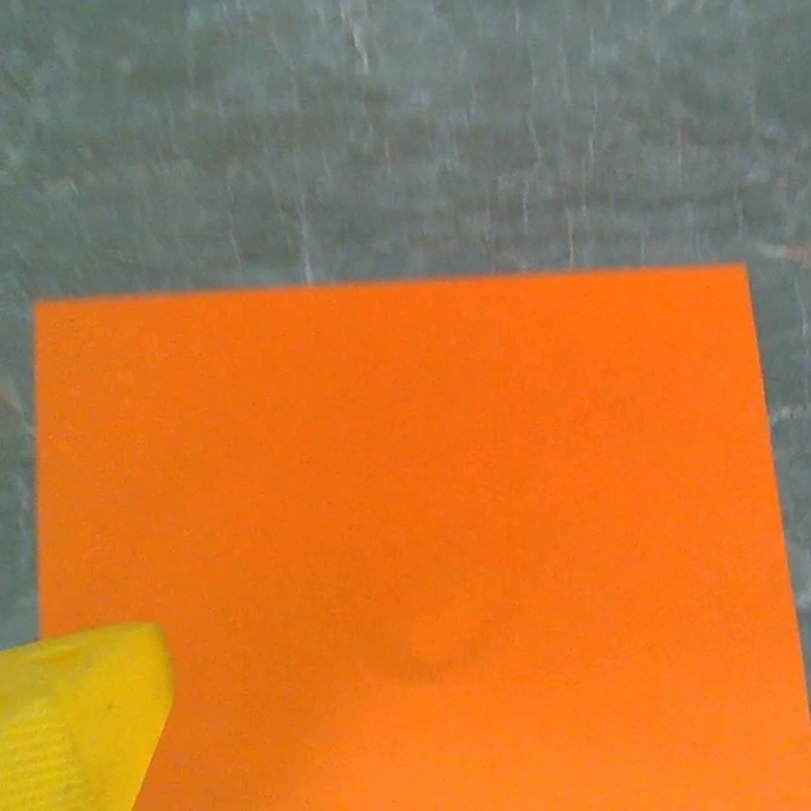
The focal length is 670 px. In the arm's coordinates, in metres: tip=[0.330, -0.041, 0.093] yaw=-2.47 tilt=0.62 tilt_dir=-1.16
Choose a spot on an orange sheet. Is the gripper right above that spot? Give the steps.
Orange sheet: pixel (446, 533)
Spot straight below the gripper: (433, 586)
Gap right in the image ≈ 0.003 m
Gap up in the image ≈ 0.014 m
Image right, in the arm's axes = (cos(yaw), sin(yaw)) = (cos(-2.47), sin(-2.47)) = (-0.783, -0.622)
Image up, in the arm's axes = (-sin(yaw), cos(yaw)) = (0.622, -0.783)
Move = gap right · image right + gap up · image up = 0.003 · (-0.783, -0.622) + 0.014 · (0.622, -0.783) = (0.006, -0.013) m
Goal = tip + move = (0.330, -0.041) + (0.006, -0.013) = (0.336, -0.054) m
Distance to move = √(0.006² + (-0.013)²) = 0.014 m
Lined up (within 0.02 m)? 0.014 < 0.02, so yes
